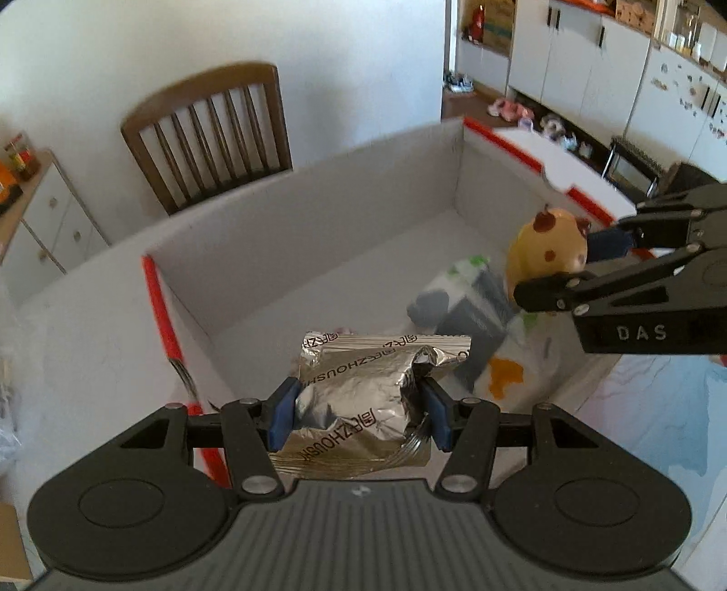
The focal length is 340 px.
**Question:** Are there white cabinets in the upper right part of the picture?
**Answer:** Yes, white cabinets are visible in the upper right part of the picture.

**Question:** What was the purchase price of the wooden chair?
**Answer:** The price of the chair cannot be determined from this photograph.

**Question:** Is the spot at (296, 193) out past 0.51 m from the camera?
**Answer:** no

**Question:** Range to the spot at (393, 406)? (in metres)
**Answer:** 0.124 m

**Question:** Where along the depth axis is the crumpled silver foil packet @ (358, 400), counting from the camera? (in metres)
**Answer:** 0.126 m

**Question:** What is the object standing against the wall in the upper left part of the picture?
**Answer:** It is a brown wooden chair with a slatted back.

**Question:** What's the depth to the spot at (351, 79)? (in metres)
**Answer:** 0.893 m

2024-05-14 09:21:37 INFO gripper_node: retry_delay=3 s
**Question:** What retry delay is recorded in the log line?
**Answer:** The recorded retry delay is 3 s.

